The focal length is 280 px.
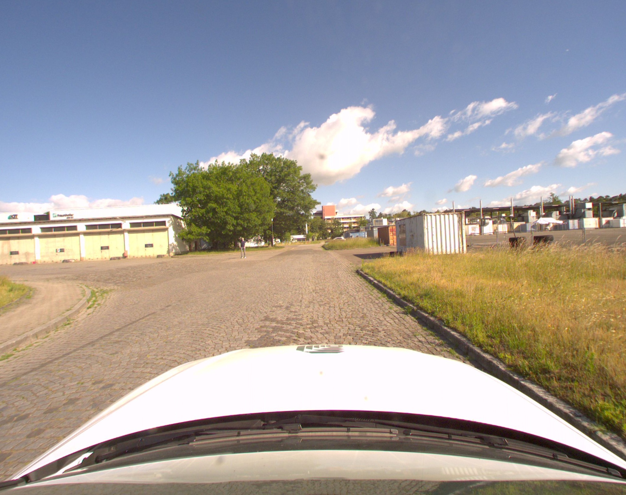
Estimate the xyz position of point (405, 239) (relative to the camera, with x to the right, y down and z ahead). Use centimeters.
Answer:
(649, -55, 1991)

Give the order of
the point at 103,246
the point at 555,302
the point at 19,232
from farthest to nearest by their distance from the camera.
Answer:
the point at 19,232 > the point at 103,246 > the point at 555,302

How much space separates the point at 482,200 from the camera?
7220 centimetres

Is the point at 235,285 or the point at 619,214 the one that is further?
the point at 619,214

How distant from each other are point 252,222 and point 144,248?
49.4 feet

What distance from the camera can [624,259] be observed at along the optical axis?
22.3 feet

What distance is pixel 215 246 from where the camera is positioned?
4740 centimetres

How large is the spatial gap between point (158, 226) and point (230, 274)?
34.1 metres

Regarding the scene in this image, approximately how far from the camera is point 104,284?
44.0 ft

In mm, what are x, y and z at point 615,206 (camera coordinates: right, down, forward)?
(80703, -10903, 74742)

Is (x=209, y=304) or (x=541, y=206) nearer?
(x=209, y=304)

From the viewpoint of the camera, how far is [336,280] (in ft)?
33.9

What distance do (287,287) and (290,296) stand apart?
1479 mm

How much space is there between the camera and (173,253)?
1535 inches

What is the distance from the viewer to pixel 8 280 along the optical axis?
1073 cm

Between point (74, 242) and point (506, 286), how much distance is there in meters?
49.0

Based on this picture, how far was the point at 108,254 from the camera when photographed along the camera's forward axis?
3878 centimetres

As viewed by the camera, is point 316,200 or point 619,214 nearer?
point 316,200

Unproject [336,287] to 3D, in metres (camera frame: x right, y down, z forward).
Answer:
(0.74, 1.22, 8.90)

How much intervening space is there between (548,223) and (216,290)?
90835 mm

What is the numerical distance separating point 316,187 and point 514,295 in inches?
1972

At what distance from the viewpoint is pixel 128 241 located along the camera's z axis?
38.7 m

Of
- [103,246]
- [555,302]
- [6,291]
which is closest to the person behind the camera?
[555,302]
